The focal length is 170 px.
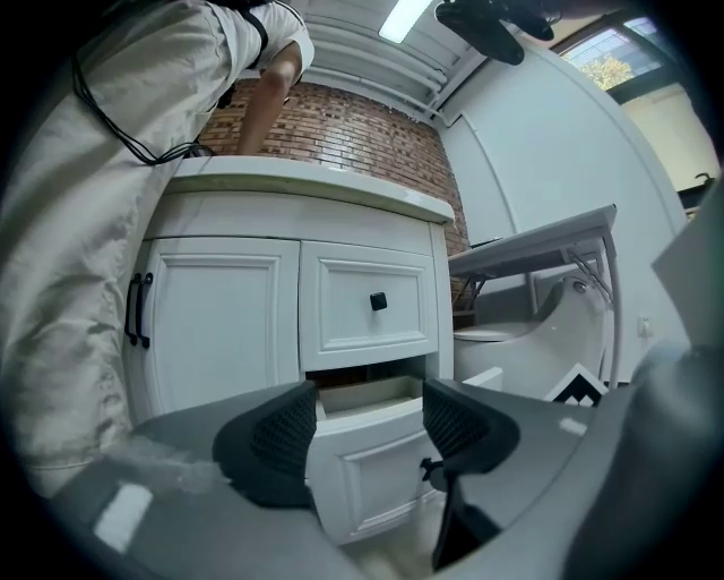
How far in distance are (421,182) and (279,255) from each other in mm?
1153

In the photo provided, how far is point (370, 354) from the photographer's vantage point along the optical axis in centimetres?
28.8

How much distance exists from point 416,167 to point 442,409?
1.392 meters

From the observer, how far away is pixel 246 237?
0.789ft

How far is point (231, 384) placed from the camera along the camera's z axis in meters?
0.204

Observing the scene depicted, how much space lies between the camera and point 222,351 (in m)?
0.207

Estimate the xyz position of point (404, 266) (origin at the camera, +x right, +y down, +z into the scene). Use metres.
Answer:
(0.080, -0.051, 0.337)

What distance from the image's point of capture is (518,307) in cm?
79.2

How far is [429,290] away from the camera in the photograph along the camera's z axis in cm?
35.5

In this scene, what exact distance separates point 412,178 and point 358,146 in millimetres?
408

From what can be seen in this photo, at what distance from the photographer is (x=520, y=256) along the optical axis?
18.41 inches

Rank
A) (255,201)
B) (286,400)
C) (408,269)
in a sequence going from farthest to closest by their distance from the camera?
(408,269) > (255,201) > (286,400)

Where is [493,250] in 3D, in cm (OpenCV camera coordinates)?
(43.8, -14.0, 49.3)

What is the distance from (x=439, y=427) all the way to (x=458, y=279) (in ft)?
3.671

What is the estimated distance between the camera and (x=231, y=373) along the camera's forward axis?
0.680 ft

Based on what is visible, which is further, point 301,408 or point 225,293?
point 225,293

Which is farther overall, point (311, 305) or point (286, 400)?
point (311, 305)
